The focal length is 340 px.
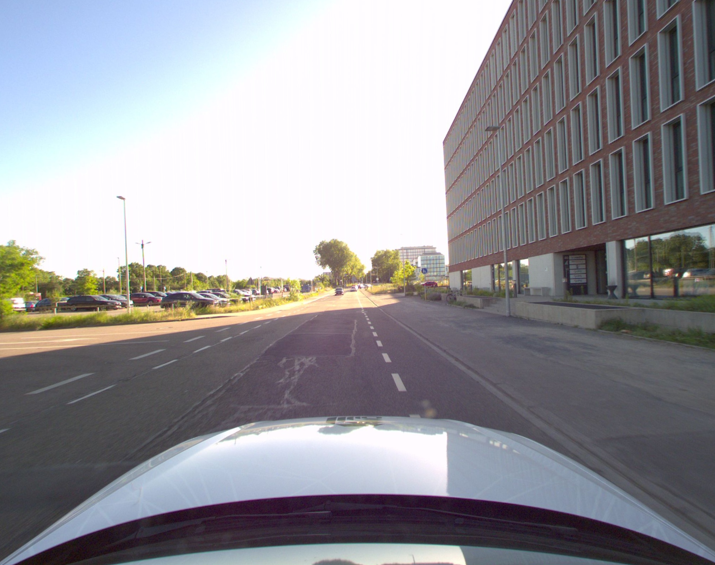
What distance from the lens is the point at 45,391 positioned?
6.12 m

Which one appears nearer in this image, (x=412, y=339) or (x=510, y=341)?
(x=510, y=341)

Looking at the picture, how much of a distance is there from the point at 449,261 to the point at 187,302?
34239mm

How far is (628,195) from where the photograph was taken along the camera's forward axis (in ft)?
48.7

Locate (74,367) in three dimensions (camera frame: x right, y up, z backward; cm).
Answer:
(-708, -210, -834)

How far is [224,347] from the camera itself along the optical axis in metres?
9.69

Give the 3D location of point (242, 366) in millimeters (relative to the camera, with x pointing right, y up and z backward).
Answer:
(-2349, -1678, -6846)

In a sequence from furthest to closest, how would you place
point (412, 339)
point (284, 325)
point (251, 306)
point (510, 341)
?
1. point (251, 306)
2. point (284, 325)
3. point (412, 339)
4. point (510, 341)

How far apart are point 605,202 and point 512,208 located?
10594 millimetres

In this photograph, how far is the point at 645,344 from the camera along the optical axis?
812 centimetres

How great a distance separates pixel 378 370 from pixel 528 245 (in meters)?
21.5

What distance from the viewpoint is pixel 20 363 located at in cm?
931

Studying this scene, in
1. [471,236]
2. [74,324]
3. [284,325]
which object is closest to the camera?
[284,325]

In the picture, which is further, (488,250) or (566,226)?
(488,250)

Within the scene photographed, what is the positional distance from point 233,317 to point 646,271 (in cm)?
2330

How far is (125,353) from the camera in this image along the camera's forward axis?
33.5ft

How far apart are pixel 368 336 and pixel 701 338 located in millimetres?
8036

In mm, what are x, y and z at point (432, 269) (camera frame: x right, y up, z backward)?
(7299, 1235, -34059)

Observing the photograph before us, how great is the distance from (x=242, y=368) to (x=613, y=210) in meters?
17.2

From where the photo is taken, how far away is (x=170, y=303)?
25.5m

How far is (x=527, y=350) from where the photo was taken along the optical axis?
789cm

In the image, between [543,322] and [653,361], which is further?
[543,322]

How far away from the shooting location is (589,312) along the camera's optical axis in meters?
10.7
